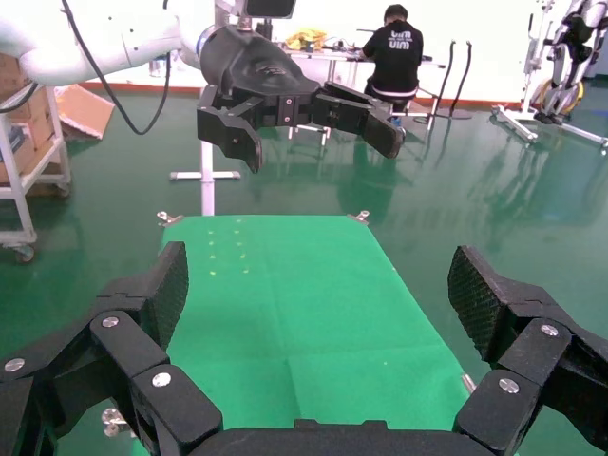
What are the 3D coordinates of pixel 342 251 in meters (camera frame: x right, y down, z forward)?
(0.110, 0.067, 1.201)

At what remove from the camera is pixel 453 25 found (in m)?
4.871

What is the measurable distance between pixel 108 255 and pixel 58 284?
0.311m

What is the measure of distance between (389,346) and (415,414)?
167mm

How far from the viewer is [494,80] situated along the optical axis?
17.456ft

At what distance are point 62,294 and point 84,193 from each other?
113.3 centimetres

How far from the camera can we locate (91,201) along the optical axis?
2760mm

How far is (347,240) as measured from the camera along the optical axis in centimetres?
125.0

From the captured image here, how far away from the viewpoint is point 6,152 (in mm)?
1809

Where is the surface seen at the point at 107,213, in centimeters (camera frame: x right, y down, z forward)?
(-127.1, -9.5, 264.9)

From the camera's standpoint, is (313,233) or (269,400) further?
(313,233)

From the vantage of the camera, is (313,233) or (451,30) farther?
(451,30)

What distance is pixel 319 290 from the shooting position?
3.414 ft

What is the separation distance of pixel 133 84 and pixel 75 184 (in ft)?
7.447

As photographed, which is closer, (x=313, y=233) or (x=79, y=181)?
(x=313, y=233)

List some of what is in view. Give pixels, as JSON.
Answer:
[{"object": "person", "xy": [392, 53]}]

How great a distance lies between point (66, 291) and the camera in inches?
77.94

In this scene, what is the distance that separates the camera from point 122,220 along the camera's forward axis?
101.86 inches
